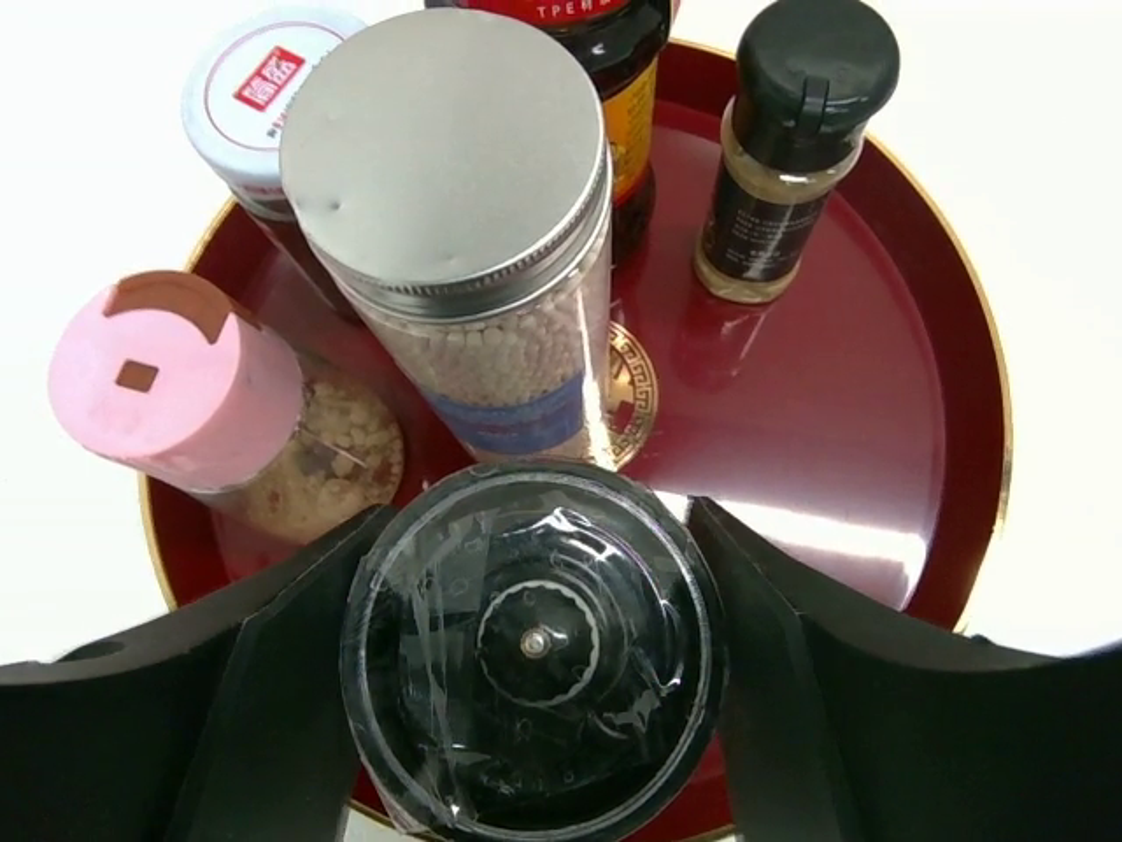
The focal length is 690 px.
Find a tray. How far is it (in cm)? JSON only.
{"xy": [838, 413], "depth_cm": 25.3}
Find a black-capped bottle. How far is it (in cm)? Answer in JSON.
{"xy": [816, 60], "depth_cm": 17.0}
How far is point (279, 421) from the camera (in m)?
0.175
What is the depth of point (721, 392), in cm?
25.9
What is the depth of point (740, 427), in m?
0.255
